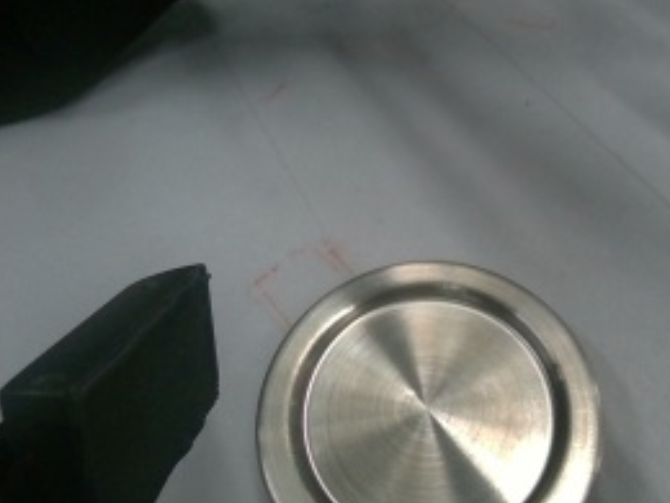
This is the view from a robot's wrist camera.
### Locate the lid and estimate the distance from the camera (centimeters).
(x=431, y=411), 11 centimeters

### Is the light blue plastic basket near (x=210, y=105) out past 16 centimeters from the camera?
no light blue plastic basket in view

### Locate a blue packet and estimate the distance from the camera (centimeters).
no blue packet visible

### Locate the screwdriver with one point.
not visible

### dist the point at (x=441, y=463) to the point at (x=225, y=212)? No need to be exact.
about 11 centimeters

